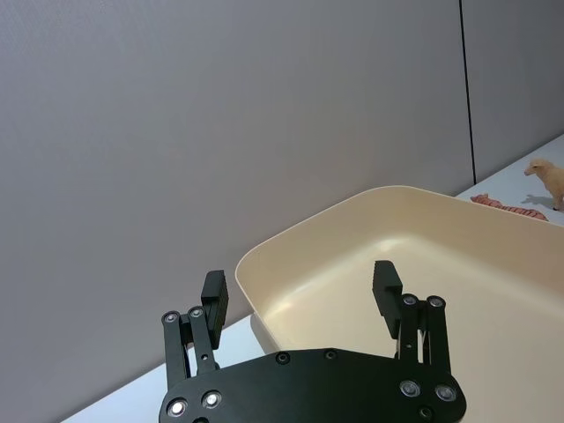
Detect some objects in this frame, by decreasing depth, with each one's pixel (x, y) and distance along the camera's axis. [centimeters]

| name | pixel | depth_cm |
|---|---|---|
| orange toy tiger | [484, 199] | 41.0 |
| beige plastic bin | [499, 275] | 34.8 |

